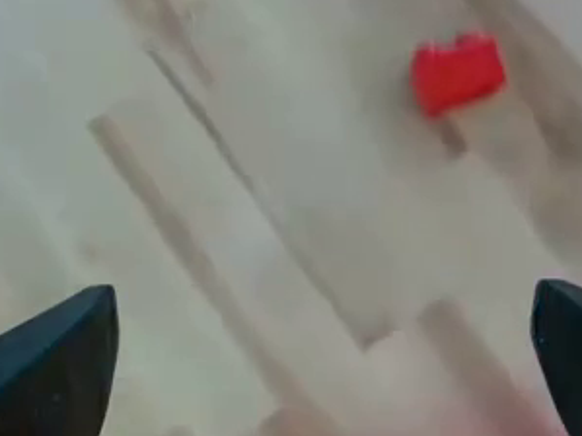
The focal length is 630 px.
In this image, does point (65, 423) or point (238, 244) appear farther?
point (238, 244)

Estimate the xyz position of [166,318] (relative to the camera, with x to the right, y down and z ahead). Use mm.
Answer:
(-56, 45, 286)

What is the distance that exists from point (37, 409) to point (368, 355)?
211 millimetres

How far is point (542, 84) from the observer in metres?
0.263

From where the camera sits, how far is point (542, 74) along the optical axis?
0.263m

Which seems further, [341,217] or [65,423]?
[341,217]

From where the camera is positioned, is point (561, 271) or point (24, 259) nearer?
point (561, 271)

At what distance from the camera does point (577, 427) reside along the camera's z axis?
0.096 meters

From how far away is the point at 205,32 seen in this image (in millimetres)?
281

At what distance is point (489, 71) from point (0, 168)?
22.0 centimetres

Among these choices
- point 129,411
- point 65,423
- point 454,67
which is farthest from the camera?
point 129,411

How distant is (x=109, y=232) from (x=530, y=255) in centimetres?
18.4

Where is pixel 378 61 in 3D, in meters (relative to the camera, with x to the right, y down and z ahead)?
(0.037, -0.067, 0.271)

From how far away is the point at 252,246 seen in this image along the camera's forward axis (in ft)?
0.919

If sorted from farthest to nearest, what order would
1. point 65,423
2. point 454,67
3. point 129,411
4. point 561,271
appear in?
point 129,411 → point 561,271 → point 454,67 → point 65,423

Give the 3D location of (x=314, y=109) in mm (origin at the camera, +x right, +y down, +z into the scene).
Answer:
(10, -47, 275)

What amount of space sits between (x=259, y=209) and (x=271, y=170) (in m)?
0.018

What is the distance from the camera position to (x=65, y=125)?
29.0 cm

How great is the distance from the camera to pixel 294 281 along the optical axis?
278mm

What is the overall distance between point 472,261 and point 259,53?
0.128 meters

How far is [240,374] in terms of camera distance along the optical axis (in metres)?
0.282

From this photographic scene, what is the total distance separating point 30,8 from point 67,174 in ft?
0.261

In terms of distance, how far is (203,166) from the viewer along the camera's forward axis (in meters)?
0.282
